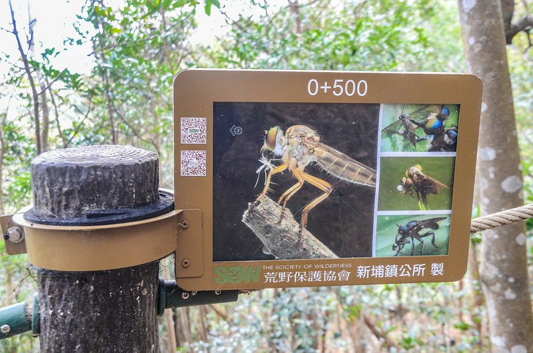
width of the wooden post in scene	106 mm
nearest to cam (the wooden post|the interpretive sign @ (323, 176))	the wooden post
the sign frame real-world length	308 mm
object width the interpretive sign @ (323, 176)	307 mm
